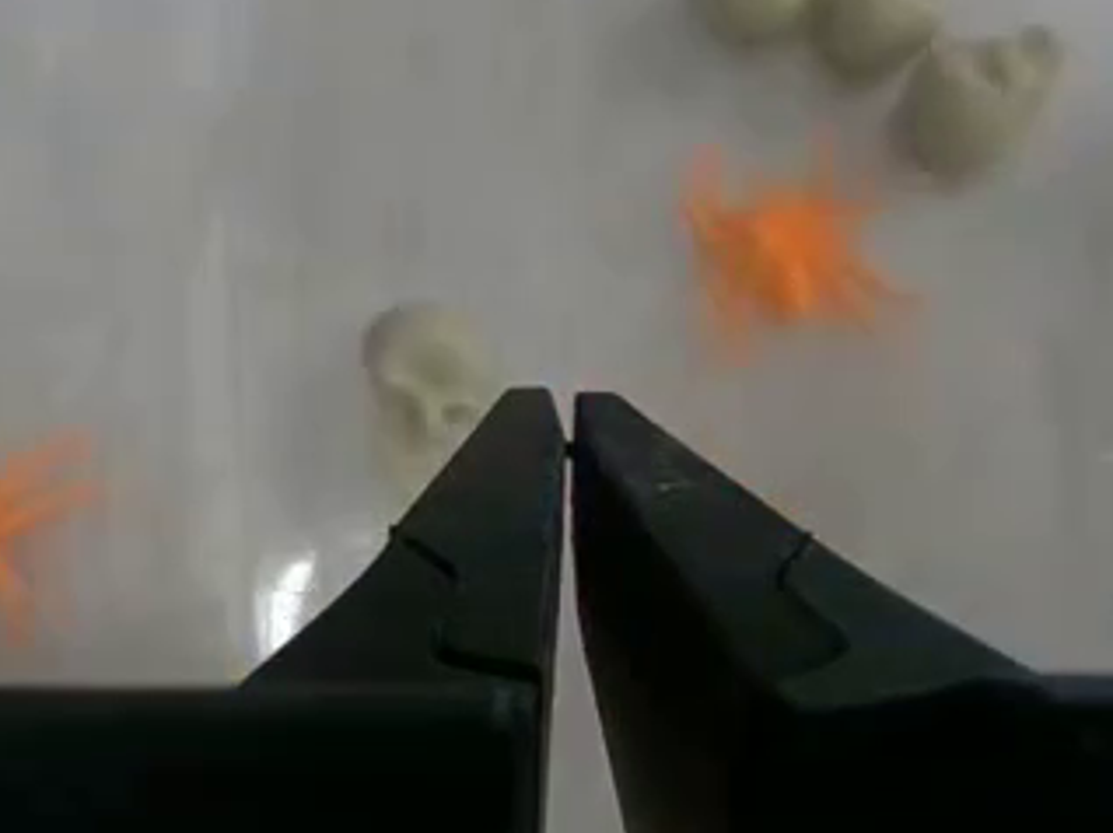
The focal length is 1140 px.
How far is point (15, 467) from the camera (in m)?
0.144
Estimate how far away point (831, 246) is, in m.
0.152
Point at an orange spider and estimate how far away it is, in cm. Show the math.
Pixel: (789, 274)
Endpoints: (701, 260), (876, 213)
Size in pixels = √((876 - 701)² + (260 - 213)²) = 181 px
True size ≈ 2.5 cm
Depth = focal length × true size / size in pixels = 1140 × 2.5 / 181 = 15.7 cm
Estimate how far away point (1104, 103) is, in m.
0.159
